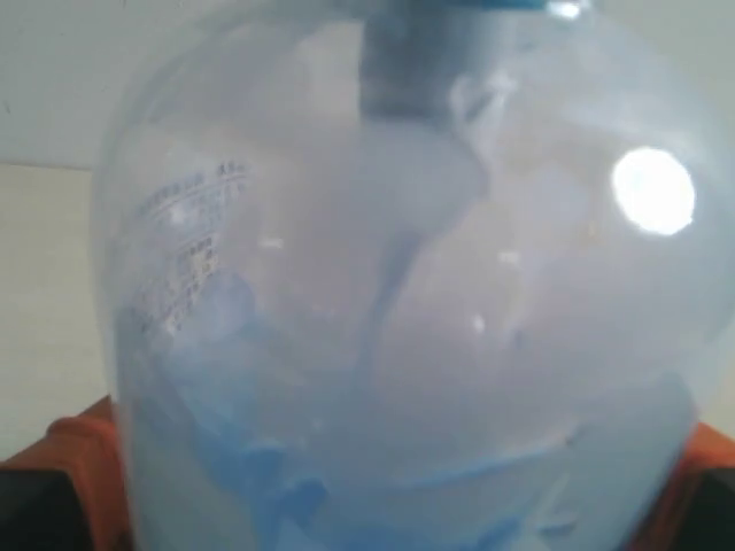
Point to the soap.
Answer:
(263, 482)

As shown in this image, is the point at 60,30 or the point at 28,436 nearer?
the point at 28,436

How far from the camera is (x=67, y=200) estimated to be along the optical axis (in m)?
0.399

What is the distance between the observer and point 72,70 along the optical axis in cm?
39.8

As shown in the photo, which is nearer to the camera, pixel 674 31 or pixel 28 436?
pixel 28 436

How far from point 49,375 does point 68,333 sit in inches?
1.20

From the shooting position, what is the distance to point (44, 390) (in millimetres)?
253

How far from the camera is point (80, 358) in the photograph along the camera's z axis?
27.1 centimetres

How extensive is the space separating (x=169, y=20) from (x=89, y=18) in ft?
0.174

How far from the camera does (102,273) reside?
33.0 centimetres

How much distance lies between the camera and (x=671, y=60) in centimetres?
40.7

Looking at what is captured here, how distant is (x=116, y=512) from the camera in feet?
0.231

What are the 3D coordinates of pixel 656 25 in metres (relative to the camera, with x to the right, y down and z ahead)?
(0.204, -0.160, 0.401)

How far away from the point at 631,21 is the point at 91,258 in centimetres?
39.0

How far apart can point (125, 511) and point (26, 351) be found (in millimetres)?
241

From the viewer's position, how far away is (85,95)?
0.408 metres

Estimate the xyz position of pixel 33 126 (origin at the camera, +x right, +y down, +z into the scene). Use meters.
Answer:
(-0.242, -0.093, 0.418)
